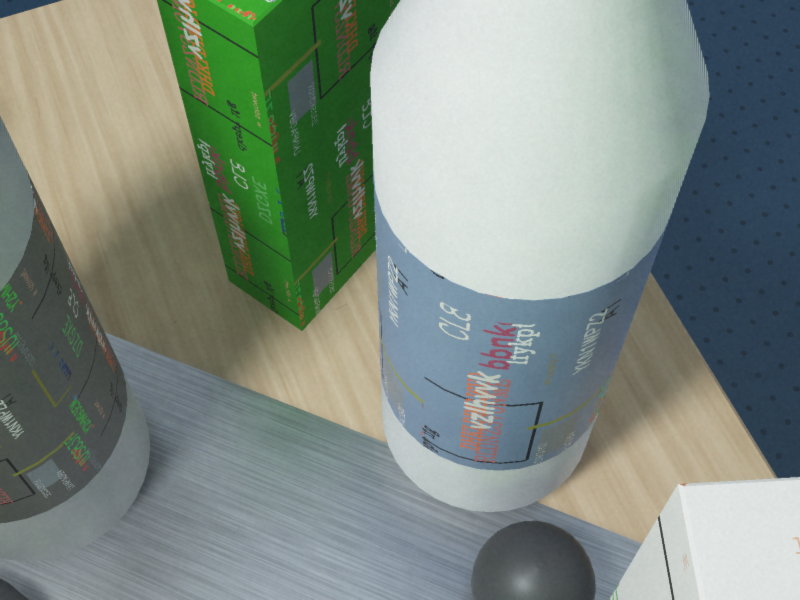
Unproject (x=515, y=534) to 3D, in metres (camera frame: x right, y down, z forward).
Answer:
(0.036, 0.074, 0.359)

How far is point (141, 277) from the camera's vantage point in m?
0.450

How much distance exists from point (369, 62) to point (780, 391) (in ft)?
2.727

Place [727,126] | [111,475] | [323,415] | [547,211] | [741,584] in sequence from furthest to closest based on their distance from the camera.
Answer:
[727,126]
[323,415]
[111,475]
[547,211]
[741,584]

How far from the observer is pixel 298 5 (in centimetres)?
30.6

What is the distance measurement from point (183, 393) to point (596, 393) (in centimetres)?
16.1

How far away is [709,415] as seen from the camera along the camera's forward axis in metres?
0.421

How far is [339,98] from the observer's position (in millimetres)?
356

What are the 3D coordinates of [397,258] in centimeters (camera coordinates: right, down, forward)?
(-0.1, -1.0, 28.6)

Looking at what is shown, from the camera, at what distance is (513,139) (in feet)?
0.750

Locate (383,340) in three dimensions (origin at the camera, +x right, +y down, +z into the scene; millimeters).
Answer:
(-5, 12, 346)

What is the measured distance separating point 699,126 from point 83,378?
18.7 centimetres

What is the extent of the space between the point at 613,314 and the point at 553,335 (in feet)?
0.059

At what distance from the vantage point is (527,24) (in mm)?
214

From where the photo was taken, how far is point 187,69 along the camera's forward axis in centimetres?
33.5

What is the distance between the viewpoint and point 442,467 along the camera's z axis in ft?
1.228

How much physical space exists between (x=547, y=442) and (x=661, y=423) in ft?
0.278

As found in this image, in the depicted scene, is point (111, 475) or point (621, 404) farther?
point (621, 404)

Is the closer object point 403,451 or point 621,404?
point 403,451

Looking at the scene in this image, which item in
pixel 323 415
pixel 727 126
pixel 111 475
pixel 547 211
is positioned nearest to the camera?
pixel 547 211

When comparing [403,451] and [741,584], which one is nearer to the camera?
[741,584]

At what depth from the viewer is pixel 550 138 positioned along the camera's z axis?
0.227 metres

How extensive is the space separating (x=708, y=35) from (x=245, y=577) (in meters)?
1.081
